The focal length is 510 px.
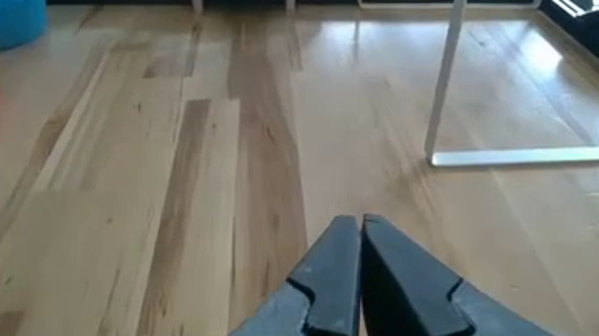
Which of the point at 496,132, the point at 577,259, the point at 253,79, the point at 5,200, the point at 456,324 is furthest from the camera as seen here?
the point at 253,79

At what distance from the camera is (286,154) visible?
0.368m

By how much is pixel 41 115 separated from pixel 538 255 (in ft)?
1.215

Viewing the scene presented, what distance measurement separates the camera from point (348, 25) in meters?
0.556

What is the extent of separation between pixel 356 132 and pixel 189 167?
0.417 ft

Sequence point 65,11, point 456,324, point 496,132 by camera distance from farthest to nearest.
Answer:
point 65,11
point 496,132
point 456,324

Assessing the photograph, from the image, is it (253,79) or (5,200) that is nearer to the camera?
(5,200)

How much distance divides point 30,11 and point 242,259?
0.366m

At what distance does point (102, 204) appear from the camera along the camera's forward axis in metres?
0.325

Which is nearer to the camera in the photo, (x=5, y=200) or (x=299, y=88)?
(x=5, y=200)

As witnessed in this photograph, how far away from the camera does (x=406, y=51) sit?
508 millimetres

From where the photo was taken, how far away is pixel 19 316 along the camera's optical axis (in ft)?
0.852

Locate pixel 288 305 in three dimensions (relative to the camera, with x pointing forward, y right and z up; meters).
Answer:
(0.068, -0.001, -0.018)

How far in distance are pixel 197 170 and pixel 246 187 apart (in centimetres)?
4.0

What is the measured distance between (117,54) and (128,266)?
27.7cm

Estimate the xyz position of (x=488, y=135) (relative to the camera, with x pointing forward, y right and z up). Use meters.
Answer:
(0.393, 0.147, 0.025)

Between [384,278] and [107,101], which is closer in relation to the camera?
[384,278]

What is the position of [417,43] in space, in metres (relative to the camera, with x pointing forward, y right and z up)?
(0.523, 0.122, 0.129)

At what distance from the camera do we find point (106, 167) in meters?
0.354

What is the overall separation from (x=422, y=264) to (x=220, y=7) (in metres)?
0.560

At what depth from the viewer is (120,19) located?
0.560 m

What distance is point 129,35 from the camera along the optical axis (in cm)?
52.7

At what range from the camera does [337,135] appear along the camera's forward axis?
390 mm
